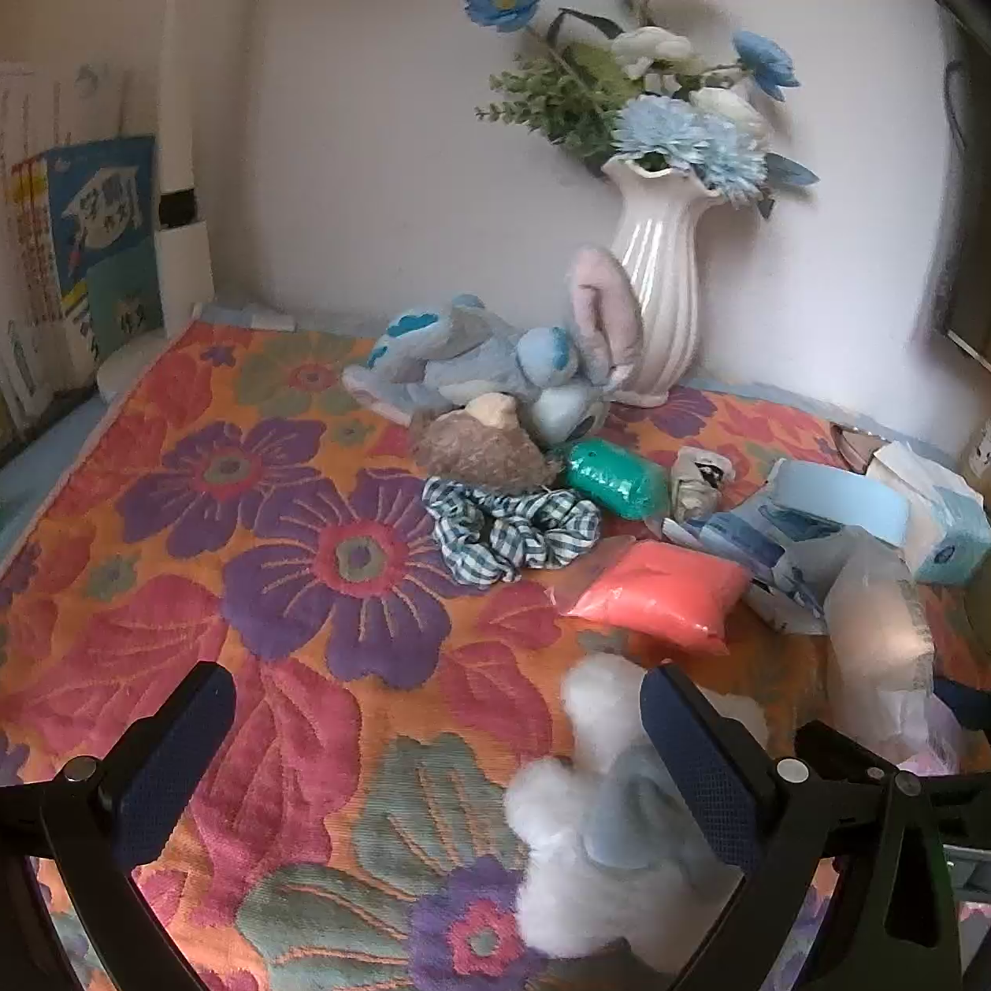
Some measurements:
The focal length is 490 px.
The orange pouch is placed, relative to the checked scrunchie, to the right in this shot.
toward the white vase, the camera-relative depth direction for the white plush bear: farther
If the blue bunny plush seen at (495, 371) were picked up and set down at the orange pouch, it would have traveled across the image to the right.
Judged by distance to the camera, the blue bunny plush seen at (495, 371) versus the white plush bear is farther.
